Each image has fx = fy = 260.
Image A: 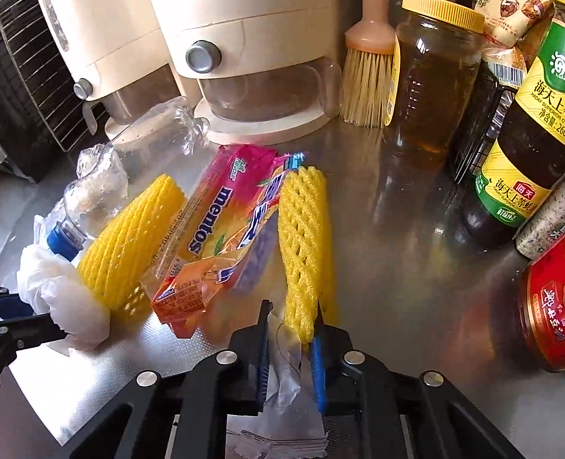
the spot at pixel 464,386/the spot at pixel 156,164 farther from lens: spot at pixel 156,164
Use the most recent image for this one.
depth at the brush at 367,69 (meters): 0.180
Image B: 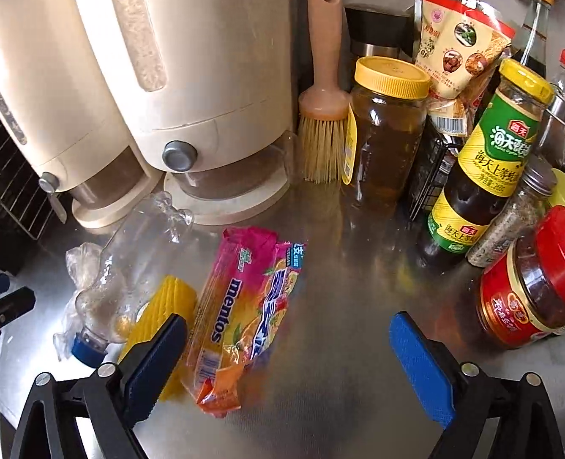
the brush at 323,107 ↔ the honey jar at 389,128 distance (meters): 0.067
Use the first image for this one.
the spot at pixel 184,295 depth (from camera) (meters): 0.103
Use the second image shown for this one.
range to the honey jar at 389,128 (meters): 0.174
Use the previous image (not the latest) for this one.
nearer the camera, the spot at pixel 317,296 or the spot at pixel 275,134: spot at pixel 317,296
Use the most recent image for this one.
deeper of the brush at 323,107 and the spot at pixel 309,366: brush at 323,107
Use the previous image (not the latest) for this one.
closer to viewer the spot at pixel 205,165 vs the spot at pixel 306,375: spot at pixel 306,375
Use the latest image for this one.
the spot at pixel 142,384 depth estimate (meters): 0.065
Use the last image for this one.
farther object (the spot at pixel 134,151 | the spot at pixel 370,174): spot at pixel 134,151
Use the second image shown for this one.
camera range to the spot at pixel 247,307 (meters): 0.198
